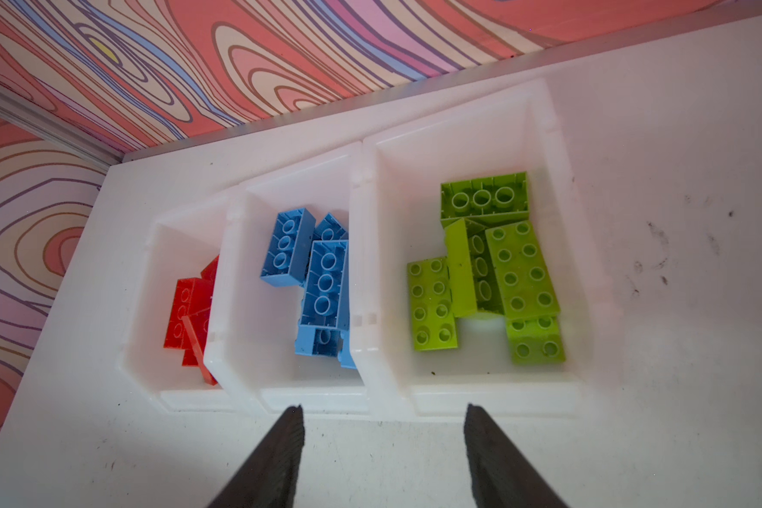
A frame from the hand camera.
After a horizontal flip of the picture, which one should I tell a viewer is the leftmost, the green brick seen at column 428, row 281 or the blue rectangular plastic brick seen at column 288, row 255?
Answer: the green brick
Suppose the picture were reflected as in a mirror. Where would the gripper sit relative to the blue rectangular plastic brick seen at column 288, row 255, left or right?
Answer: left
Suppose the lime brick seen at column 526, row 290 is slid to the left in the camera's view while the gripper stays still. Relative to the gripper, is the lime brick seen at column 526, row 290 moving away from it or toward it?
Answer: toward it
